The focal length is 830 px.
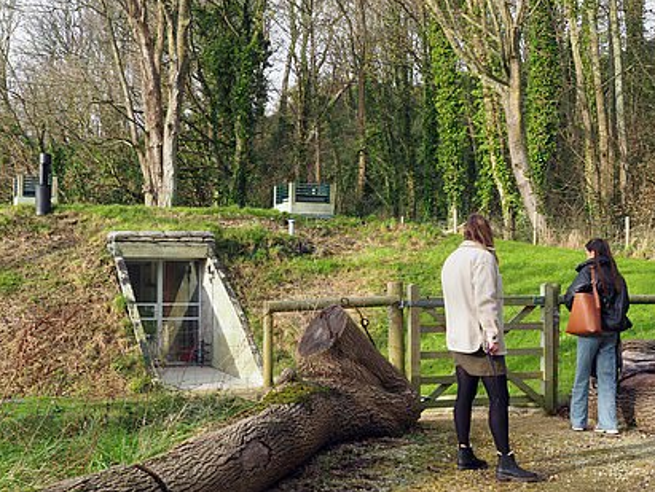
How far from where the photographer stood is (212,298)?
1702cm

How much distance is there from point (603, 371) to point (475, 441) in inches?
53.3

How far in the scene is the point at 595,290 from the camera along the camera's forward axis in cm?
726

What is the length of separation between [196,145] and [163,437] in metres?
26.9

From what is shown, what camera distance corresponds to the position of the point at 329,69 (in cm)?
3763

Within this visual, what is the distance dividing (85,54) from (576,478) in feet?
120

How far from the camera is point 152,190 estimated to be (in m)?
25.5

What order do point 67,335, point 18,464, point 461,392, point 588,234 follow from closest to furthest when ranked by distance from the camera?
1. point 18,464
2. point 461,392
3. point 67,335
4. point 588,234

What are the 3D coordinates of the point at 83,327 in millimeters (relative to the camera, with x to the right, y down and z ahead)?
(-4155, 1384, 14003)

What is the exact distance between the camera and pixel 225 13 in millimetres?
31213

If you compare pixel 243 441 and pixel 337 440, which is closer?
pixel 243 441

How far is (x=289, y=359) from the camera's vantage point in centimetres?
1410

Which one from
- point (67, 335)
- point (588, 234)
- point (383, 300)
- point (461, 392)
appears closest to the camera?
point (461, 392)

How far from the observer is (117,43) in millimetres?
32246

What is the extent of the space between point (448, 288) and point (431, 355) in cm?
235

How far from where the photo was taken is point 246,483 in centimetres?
519

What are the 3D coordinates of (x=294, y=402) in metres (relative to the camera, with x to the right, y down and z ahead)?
(-0.25, 1.17, 6.20)

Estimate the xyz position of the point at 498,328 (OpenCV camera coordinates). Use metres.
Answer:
(1.19, 0.58, 5.86)

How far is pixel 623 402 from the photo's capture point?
786 cm

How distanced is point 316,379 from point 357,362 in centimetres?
46

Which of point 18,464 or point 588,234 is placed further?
point 588,234

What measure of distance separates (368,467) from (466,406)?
0.90m

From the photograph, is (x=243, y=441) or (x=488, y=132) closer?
(x=243, y=441)
